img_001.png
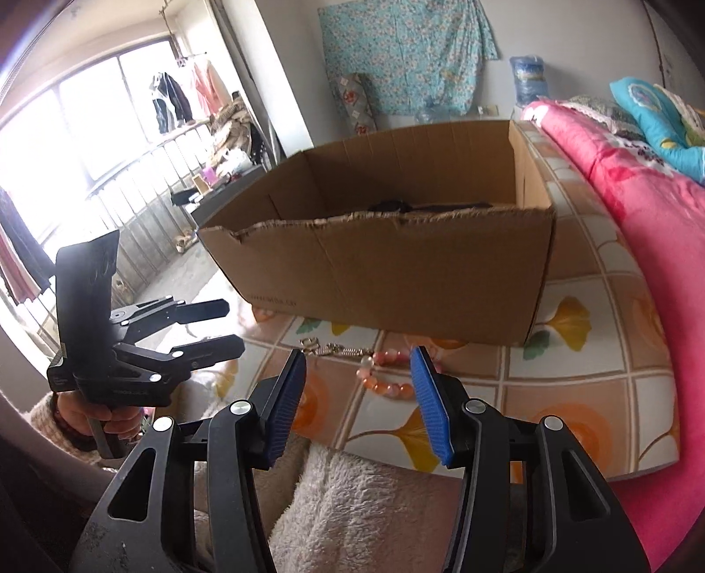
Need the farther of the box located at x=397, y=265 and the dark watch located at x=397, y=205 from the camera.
the dark watch

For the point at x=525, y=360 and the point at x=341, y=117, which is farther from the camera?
the point at x=341, y=117

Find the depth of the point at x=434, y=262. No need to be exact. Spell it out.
fourteen centimetres

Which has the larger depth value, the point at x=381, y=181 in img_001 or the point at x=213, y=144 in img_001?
the point at x=213, y=144 in img_001

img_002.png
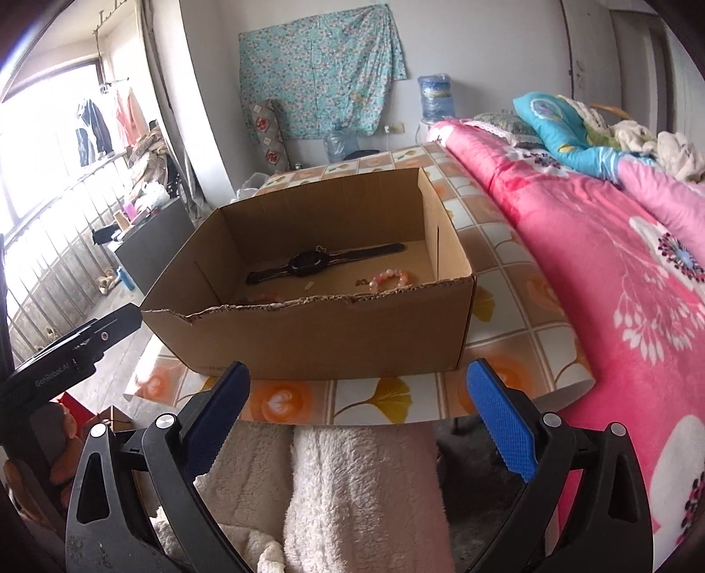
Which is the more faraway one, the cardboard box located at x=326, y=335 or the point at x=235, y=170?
the point at x=235, y=170

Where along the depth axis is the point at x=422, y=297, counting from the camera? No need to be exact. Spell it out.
sixteen centimetres

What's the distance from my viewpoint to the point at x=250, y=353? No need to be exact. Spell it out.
twenty-two centimetres

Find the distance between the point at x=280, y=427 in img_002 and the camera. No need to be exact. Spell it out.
twenty-six centimetres

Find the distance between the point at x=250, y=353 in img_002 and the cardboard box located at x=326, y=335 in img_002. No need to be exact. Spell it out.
eight centimetres

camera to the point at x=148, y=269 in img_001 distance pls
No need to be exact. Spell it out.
one hundred eighty-six centimetres

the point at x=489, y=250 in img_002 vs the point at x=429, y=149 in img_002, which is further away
the point at x=429, y=149 in img_002

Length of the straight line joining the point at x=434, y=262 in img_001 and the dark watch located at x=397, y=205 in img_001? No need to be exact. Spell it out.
twenty-two centimetres

